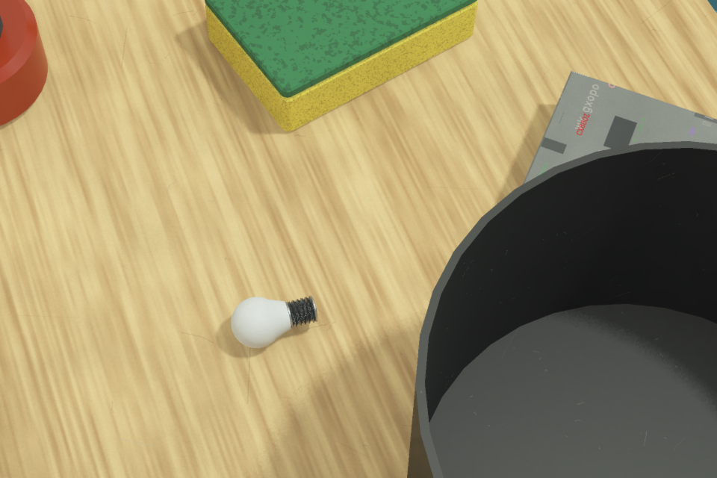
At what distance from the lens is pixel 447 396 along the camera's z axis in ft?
1.706

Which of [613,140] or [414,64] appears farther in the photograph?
[414,64]

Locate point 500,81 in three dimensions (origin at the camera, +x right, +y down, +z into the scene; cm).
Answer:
(7.0, -7.8, 61.5)

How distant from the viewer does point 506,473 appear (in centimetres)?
50.3

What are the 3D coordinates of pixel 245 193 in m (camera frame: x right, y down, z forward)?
(-0.052, -0.021, 0.576)

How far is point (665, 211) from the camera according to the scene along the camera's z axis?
0.487m

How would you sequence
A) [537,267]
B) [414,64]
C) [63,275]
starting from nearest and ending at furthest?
1. [537,267]
2. [63,275]
3. [414,64]

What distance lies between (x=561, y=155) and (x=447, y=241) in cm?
6.4

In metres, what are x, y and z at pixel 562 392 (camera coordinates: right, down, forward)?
(0.085, 0.064, 0.522)

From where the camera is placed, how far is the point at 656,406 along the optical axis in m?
0.520

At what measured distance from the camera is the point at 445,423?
51.3 centimetres

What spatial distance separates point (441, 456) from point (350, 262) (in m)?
0.101

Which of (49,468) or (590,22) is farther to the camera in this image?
(590,22)

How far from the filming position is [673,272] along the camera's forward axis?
522mm

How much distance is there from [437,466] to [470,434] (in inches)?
5.03

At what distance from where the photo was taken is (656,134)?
1.861 ft

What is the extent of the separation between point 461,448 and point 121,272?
0.553 ft

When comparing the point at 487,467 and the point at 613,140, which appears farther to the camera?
the point at 613,140

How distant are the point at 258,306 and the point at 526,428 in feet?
0.398

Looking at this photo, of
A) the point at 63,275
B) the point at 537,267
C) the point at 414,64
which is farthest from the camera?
the point at 414,64

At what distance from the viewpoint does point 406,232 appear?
567 millimetres

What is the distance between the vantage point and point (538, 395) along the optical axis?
1.710ft

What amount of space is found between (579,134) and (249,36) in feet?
0.523
